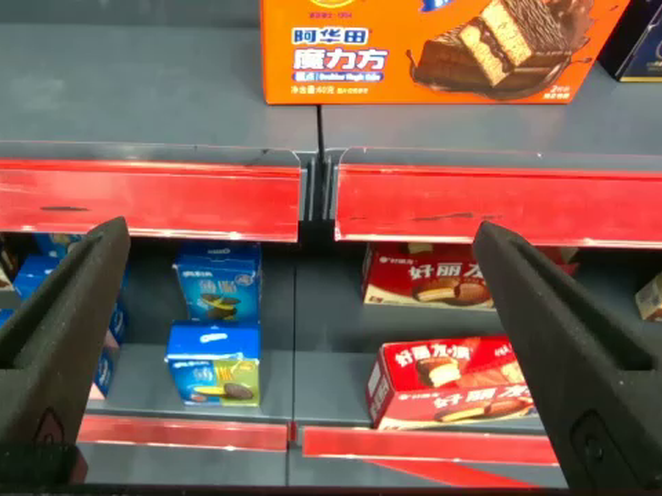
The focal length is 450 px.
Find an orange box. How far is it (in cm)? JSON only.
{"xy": [355, 50], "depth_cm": 22.9}
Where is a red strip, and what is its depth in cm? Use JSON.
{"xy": [327, 441], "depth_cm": 51.2}
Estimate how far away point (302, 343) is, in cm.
57.2
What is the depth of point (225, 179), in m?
0.233
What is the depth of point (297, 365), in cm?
55.5
